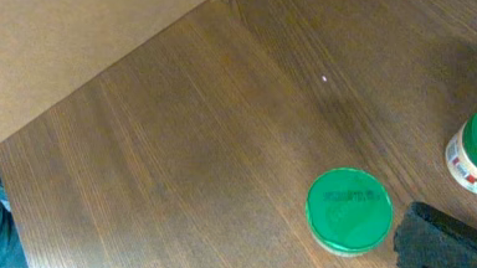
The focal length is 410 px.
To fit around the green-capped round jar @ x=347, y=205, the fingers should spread seven centimetres.
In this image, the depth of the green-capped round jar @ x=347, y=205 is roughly thirty-two centimetres.
